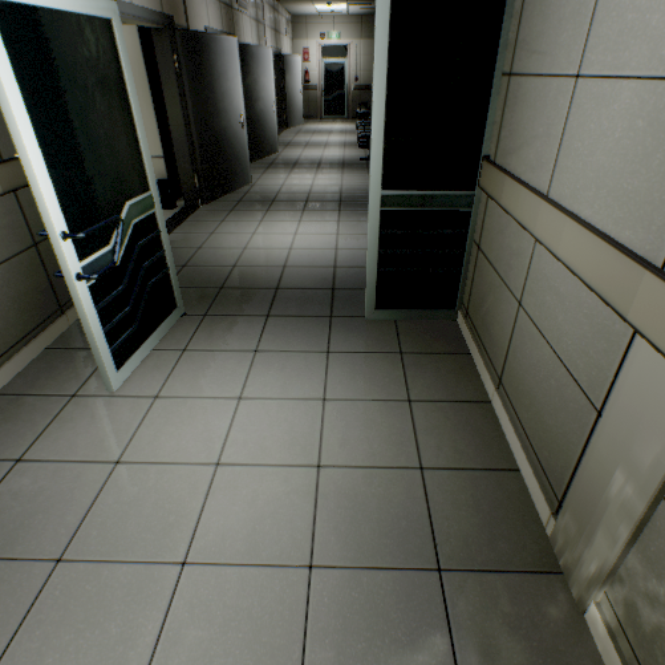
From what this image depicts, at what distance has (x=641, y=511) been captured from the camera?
1191 mm

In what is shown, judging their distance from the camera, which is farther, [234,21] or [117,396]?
[234,21]

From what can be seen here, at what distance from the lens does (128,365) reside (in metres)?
2.68

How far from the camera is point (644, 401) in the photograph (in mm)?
1189

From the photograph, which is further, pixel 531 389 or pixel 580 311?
pixel 531 389

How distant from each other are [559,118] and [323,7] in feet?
48.3

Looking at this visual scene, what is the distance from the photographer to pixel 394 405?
245 cm

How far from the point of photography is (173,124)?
18.2 feet

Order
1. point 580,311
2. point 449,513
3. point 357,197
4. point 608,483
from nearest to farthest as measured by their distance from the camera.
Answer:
point 608,483, point 580,311, point 449,513, point 357,197

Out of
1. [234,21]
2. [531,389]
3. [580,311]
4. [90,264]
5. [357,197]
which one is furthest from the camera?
[234,21]

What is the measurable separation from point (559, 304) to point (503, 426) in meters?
0.82

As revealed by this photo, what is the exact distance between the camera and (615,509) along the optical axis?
1.31 meters

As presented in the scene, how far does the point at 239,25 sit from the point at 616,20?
28.9 ft

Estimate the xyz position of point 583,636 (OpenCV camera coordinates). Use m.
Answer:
(0.86, 1.04, 1.43)

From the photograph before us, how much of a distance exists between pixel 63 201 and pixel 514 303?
7.61ft

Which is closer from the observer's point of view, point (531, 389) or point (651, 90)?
point (651, 90)

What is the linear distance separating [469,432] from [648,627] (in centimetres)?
112

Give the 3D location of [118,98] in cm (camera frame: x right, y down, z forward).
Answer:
(-123, -135, 249)

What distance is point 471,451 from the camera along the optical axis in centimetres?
214

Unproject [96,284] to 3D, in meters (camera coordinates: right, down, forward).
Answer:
(-1.31, -0.26, 2.38)

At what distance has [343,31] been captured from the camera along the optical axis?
1553 cm

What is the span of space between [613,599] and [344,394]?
1532mm

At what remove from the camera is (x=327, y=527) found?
1.79 m
